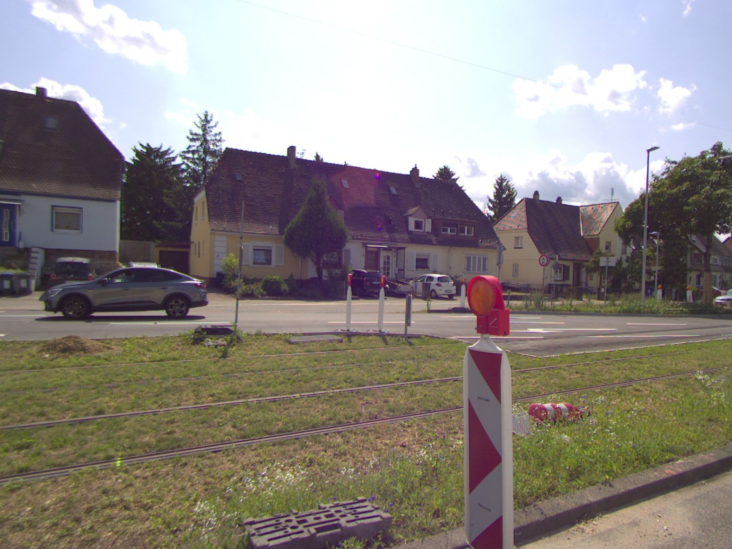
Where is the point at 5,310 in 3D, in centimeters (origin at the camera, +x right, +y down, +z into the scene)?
(-1103, 107, 1467)

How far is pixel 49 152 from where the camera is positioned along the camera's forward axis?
2633 cm

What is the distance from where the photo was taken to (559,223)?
47.2m

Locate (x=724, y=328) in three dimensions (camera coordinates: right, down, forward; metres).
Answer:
(13.41, 1.94, 16.96)

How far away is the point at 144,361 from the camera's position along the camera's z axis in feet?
26.3

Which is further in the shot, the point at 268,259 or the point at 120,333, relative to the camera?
the point at 268,259

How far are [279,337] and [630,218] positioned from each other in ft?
96.6

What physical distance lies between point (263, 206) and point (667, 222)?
2735 cm

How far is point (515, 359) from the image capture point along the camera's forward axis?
9236 millimetres

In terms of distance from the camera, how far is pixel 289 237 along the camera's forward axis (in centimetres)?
2873

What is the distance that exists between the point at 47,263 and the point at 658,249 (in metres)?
48.1

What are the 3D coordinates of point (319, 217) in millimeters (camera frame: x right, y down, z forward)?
(-2761, -3304, 28295)

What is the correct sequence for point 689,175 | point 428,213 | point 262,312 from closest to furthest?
point 262,312
point 689,175
point 428,213

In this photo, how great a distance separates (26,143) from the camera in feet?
85.6

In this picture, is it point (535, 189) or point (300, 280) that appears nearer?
point (300, 280)

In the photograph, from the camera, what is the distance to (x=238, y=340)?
10.3 metres

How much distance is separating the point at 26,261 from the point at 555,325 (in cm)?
2302

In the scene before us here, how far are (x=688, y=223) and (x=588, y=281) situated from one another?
14.6 meters

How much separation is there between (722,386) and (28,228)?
29.1 metres

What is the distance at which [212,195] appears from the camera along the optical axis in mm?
30140

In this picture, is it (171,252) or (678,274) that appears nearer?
(171,252)

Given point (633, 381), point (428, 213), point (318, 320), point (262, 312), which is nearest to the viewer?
point (633, 381)

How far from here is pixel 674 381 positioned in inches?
298
